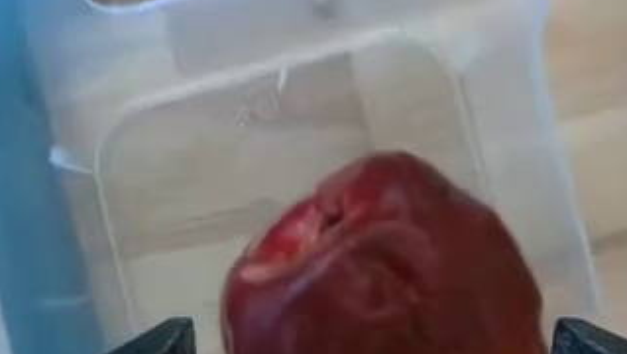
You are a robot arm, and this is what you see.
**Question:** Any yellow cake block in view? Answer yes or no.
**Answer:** no

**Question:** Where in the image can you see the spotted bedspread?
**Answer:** I can't tell, because I don't see any spotted bedspread.

**Question:** what depth is the tub at (57,170) at
Answer in centimetres.
**Answer:** The camera is 21.1 centimetres from the tub at (57,170).

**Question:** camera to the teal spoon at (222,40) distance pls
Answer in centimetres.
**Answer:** I can't answer that: there isn't a teal spoon in the photo.

